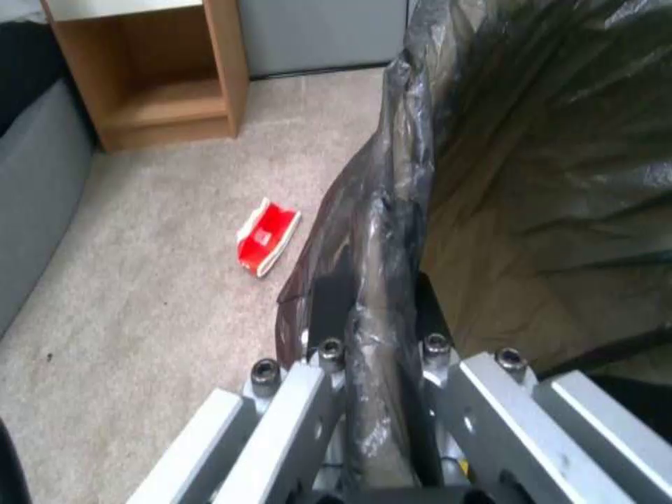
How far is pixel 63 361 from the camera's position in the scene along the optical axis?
597mm

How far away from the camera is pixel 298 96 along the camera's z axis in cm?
114.7

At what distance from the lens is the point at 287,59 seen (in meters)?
1.215

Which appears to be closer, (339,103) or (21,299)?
(21,299)

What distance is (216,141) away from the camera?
1000 mm

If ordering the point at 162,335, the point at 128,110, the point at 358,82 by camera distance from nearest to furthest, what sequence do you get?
the point at 162,335 → the point at 128,110 → the point at 358,82

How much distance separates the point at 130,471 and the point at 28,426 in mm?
194

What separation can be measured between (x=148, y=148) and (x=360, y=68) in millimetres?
740

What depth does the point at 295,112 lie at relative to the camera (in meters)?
1.082

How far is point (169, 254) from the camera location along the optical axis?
2.426ft

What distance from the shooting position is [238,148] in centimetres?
97.0

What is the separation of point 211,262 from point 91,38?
25.00 inches

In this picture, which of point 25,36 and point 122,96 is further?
point 122,96

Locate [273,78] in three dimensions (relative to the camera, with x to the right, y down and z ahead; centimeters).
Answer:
(-22.3, -47.3, 123.7)

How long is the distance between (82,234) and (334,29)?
885 millimetres

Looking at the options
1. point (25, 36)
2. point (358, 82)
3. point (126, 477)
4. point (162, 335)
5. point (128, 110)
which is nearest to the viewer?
point (126, 477)

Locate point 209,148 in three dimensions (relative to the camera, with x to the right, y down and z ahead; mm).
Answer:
(-359, -225, 981)

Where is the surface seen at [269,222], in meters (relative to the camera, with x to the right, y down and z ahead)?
(-0.140, -0.048, 0.732)

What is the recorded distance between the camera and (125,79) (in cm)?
107.0

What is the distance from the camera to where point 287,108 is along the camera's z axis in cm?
109.7

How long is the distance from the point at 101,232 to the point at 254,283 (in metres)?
0.402

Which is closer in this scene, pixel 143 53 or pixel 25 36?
pixel 25 36

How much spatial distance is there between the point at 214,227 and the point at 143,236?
0.160 m
